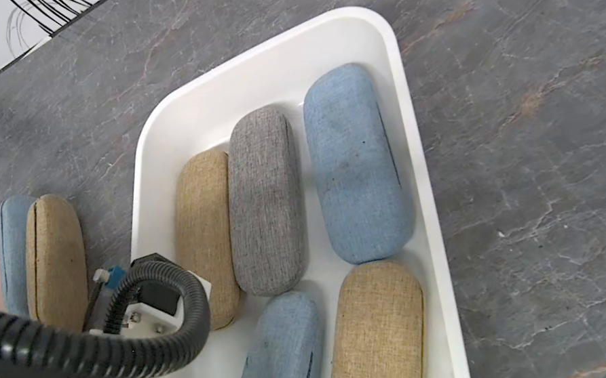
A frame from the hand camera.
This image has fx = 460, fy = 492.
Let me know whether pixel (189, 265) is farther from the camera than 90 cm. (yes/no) no
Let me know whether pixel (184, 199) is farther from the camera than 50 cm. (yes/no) no
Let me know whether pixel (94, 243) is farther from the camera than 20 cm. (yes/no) yes
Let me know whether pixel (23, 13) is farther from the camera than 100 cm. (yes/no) no
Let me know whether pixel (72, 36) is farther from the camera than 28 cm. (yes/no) yes
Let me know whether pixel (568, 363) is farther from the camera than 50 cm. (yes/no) no
